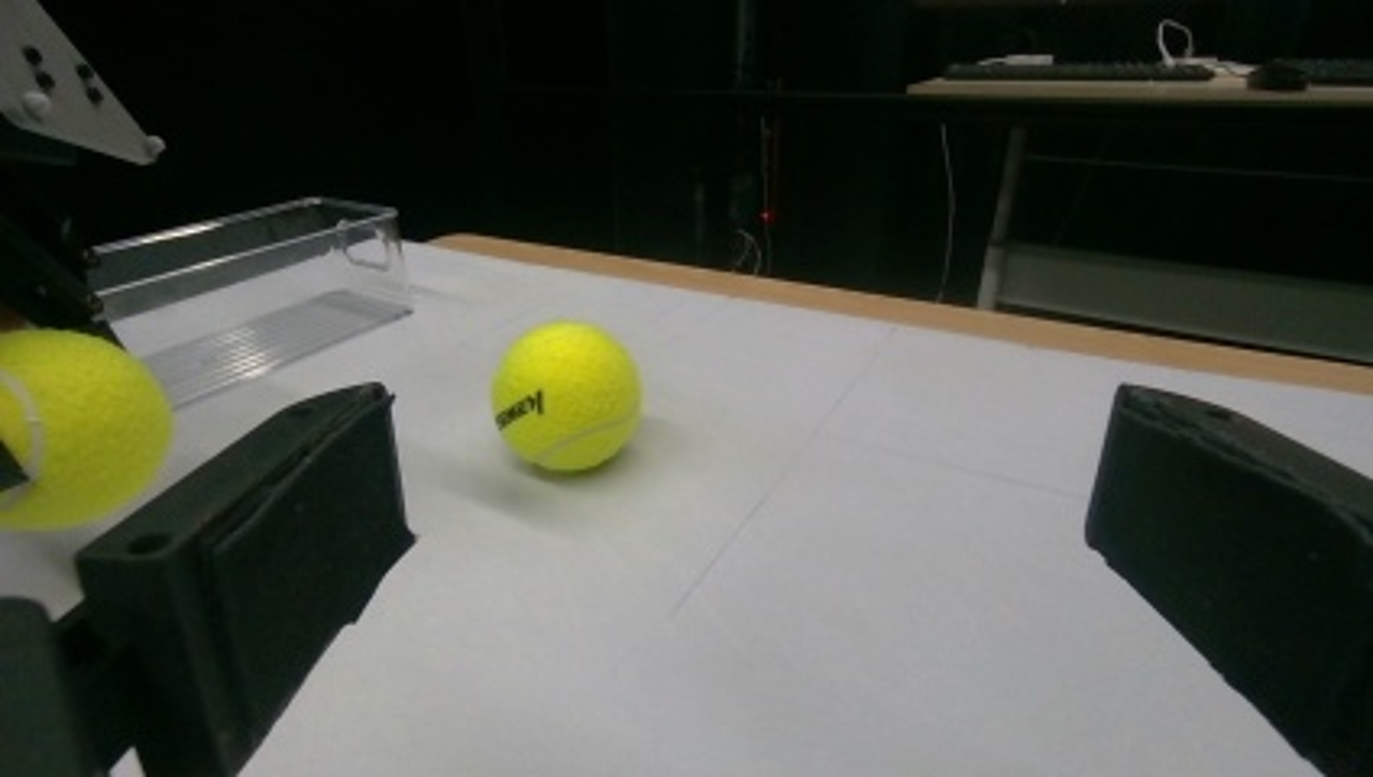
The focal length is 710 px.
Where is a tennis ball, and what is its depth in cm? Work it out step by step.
Pixel: (82, 399)
Opposite edges: (87, 335), (87, 519)
Span in pixels = 519 - 335 = 184 px
True span ≈ 6.0 cm
Distance = focal length * true span / span in pixels = 710 * 6.0 / 184 = 23.2 cm
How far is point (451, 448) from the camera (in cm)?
34.0
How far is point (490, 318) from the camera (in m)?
0.490
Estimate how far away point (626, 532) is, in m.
0.280
